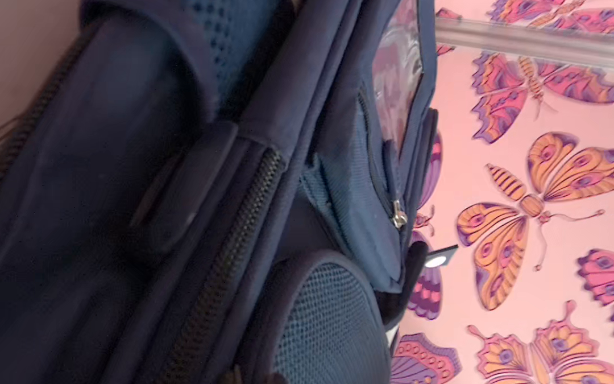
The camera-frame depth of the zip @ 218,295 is 8.5 cm.
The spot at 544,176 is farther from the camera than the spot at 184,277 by 63.4 cm.
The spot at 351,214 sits 14.9 cm from the camera.
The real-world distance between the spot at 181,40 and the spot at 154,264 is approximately 4.7 cm.
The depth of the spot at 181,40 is 7.7 cm.
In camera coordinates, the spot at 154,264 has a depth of 8.5 cm.
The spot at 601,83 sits 71.2 cm from the camera.
